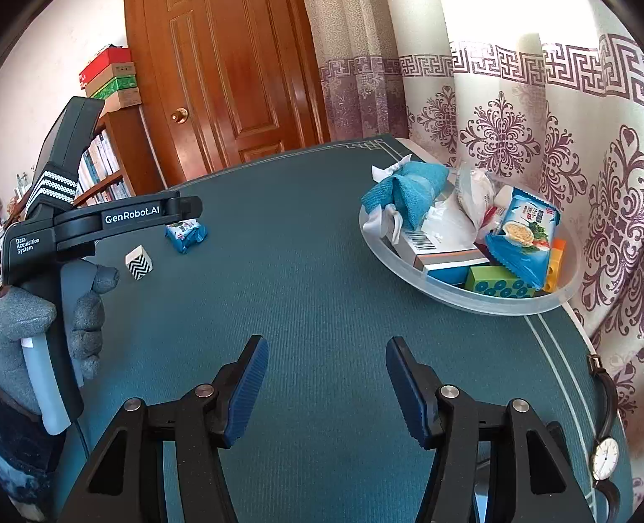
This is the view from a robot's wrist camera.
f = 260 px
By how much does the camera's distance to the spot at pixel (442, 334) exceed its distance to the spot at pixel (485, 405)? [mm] 96 mm.
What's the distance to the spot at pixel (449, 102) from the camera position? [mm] 399 mm.
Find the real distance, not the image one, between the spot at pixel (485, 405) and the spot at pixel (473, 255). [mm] 138 mm.
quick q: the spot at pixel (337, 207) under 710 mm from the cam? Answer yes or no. Yes.
